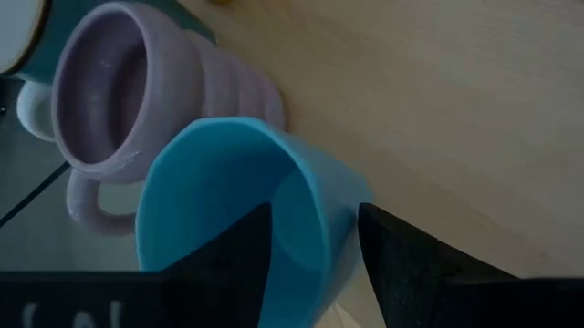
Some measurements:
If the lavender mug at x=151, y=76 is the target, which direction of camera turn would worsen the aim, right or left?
right
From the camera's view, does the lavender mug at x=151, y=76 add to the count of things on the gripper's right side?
no
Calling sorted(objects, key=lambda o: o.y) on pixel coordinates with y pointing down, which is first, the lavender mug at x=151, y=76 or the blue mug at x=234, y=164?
the lavender mug
